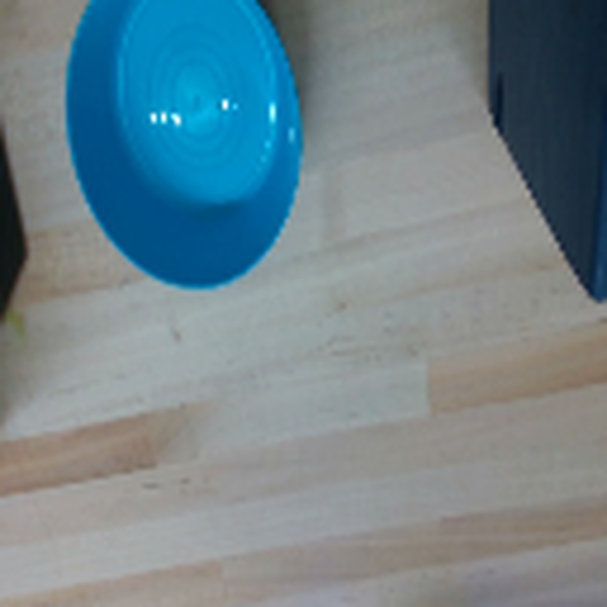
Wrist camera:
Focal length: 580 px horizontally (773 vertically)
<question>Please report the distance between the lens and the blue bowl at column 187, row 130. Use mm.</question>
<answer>326 millimeters</answer>
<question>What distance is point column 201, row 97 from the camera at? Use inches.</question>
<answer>12.6 inches</answer>
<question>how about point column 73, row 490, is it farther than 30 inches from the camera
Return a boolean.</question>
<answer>false</answer>
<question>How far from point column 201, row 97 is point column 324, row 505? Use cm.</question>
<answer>23.3 centimeters</answer>
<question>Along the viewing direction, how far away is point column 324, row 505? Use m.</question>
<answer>0.428 meters</answer>
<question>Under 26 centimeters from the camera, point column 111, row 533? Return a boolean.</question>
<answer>false</answer>
